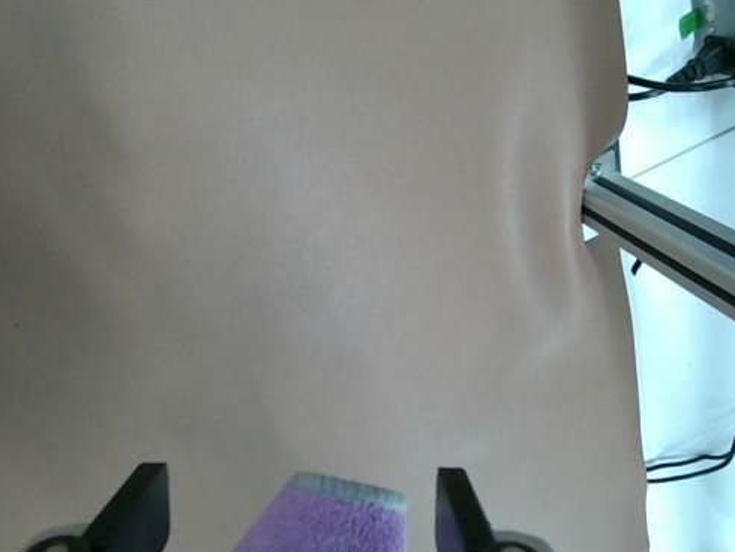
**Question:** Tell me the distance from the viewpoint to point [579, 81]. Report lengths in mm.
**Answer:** 472 millimeters.

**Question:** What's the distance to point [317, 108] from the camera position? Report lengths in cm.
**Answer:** 41.3 centimeters.

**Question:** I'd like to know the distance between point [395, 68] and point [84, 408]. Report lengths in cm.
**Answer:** 36.3 centimeters.

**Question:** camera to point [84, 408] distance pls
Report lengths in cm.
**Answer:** 46.3 centimeters.

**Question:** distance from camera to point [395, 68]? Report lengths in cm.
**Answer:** 41.9 centimeters.

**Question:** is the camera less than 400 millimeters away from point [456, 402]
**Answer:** No.

